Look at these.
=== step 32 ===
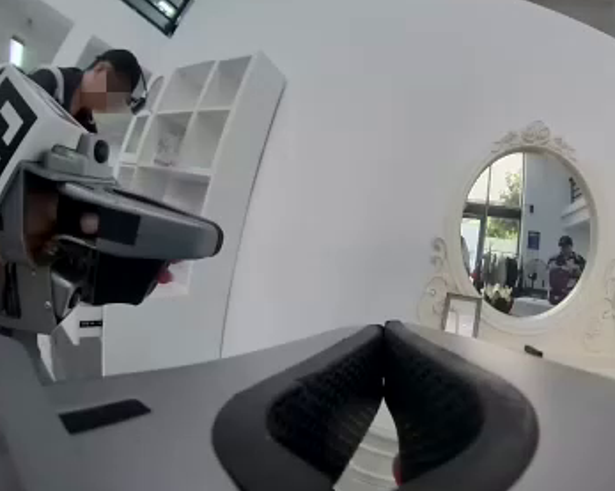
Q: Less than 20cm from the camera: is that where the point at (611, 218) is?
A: Nope.
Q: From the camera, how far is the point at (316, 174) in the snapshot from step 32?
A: 116.7cm.
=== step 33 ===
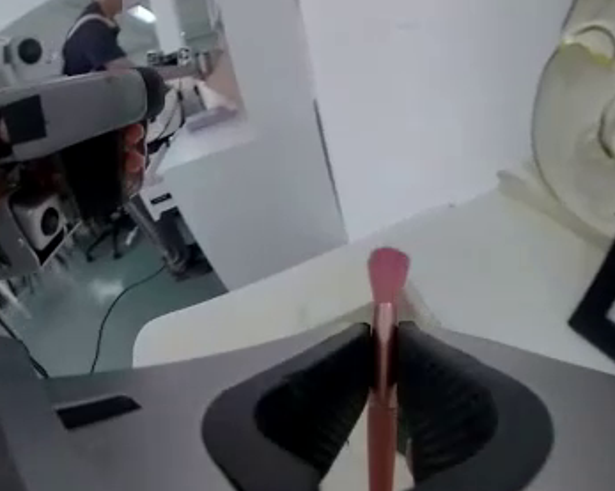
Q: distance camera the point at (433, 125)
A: 32.9cm.
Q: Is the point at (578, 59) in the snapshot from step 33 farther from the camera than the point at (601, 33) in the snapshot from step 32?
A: Nope.
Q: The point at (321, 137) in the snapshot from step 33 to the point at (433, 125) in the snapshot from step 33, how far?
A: 72.7cm.
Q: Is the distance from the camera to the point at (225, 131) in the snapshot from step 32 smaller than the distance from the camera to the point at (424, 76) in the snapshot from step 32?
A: Nope.
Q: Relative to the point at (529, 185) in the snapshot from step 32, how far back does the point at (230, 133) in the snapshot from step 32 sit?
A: 44.5cm.
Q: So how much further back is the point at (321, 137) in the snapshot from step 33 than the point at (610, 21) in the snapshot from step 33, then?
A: 95.0cm.
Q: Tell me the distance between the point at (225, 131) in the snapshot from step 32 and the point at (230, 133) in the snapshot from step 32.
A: 2.5cm.
